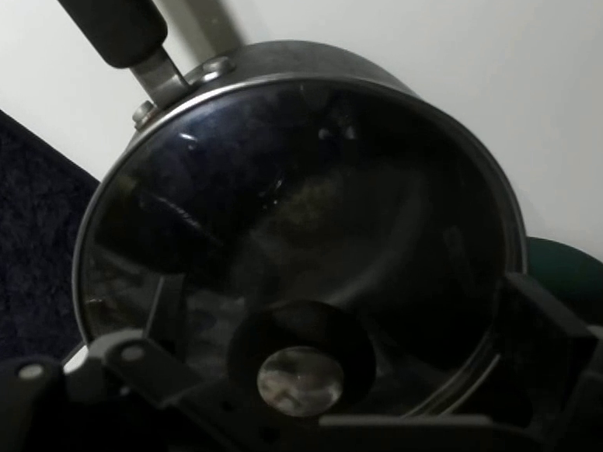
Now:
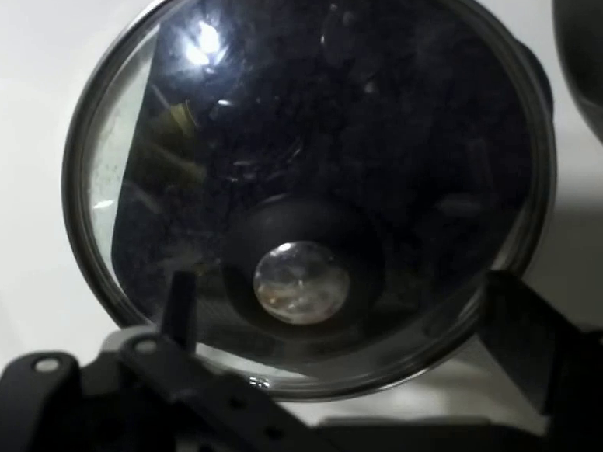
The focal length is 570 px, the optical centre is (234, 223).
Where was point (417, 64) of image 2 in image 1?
[51, 199]
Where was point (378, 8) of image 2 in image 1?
[31, 161]
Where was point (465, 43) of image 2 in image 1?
[81, 196]
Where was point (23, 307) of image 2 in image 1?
out of view
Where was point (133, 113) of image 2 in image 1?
out of view
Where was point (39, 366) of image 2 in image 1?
on the gripper
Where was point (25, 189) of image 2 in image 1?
out of view
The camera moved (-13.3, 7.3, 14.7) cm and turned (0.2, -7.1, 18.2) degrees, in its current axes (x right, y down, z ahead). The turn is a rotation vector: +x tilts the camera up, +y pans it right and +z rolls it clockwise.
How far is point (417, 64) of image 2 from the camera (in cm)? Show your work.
Match in image 1: (51, 199)
Lens distortion: small
Without the rotation = (51, 199) rotated by (-0.2, 7.1, -18.2) degrees = (127, 247)
Shift in x = 127 - 417 = -290 px
Pixels from centre = 127 - 234 = -107 px
Depth = (focal length · move right - pixels from centre · move ahead) / shift = (570 · (-13.3) - (-107) · 14.7) / (-290) = (-7581 - (-1572.9)) / (-290) = -6008.1 / (-290) = 20.7 cm
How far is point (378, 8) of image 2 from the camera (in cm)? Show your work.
Match in image 1: (31, 161)
Lens distortion: small
Without the rotation = (31, 161) rotated by (-0.2, 7.1, -18.2) degrees = (98, 218)
Shift in x = 98 - 378 = -280 px
Pixels from centre = 98 - 234 = -136 px
Depth = (focal length · move right - pixels from centre · move ahead) / shift = (570 · (-13.3) - (-136) · 14.7) / (-280) = (-7581 - (-1999.2)) / (-280) = -5581.8 / (-280) = 19.9 cm
